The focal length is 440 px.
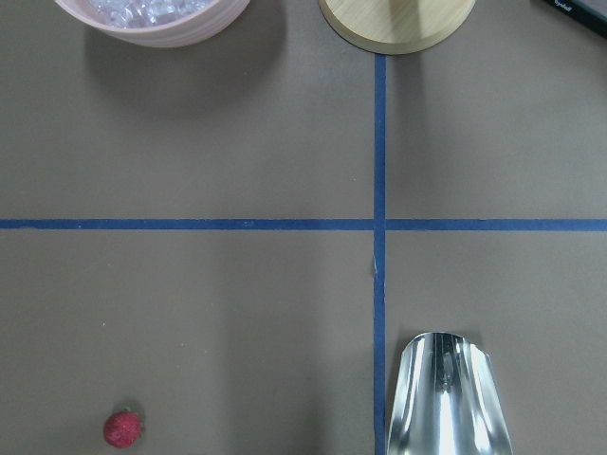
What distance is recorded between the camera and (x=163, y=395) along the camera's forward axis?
0.41 metres

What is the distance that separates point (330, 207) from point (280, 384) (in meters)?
0.17

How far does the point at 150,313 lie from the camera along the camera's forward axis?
41.3 centimetres

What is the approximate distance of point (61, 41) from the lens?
44.1cm

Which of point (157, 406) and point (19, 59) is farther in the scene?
point (19, 59)

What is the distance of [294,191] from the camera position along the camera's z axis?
1.329 ft

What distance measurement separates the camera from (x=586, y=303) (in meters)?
0.37

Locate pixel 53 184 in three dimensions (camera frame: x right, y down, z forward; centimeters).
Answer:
(-24.7, -4.1, 43.2)

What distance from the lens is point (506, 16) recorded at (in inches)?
15.53

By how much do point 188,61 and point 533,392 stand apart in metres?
0.43

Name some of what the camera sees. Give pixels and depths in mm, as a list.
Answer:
- metal scoop [446,398]: 360 mm
- strawberry [122,428]: 382 mm

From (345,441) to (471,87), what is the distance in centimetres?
33.4

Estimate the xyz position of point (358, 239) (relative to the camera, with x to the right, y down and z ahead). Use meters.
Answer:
(0.048, 0.012, 0.396)

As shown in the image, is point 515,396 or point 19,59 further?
point 19,59

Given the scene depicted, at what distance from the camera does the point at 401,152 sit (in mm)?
397

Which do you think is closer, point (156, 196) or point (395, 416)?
point (395, 416)

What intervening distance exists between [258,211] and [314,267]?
0.07 metres

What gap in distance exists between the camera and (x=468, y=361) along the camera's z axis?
1.201 ft
